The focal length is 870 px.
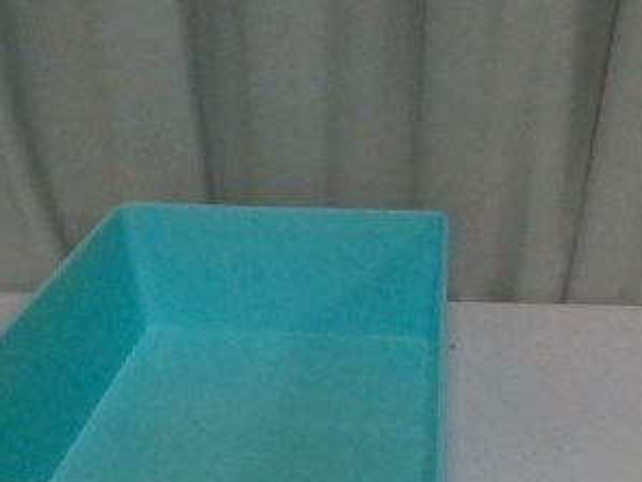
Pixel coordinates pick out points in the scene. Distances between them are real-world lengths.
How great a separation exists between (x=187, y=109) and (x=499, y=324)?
0.289m

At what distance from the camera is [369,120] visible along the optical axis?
2.074 feet

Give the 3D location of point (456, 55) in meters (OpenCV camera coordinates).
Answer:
(0.092, -0.123, 0.599)

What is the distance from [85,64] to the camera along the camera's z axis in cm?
63.0

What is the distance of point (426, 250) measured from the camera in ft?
1.986

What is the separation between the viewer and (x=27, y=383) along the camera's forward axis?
472 mm

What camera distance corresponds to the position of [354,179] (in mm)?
648

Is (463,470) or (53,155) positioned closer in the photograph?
(463,470)

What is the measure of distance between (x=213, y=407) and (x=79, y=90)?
0.244 m

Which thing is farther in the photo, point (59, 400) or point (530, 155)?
point (530, 155)

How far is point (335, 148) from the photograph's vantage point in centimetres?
64.0

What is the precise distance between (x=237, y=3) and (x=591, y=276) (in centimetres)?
32.3

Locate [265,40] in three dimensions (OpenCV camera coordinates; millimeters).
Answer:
(-36, -134, 612)

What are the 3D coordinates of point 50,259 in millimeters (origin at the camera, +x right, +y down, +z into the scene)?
(-207, 16, 684)

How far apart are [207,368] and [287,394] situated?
2.66 inches

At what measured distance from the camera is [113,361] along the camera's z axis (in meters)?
0.597

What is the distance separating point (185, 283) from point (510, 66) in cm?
27.5

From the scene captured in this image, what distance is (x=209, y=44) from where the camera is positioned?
624 mm

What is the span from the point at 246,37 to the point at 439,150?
15.4 centimetres

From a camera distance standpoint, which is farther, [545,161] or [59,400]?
[545,161]

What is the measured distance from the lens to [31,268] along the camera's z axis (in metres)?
0.695
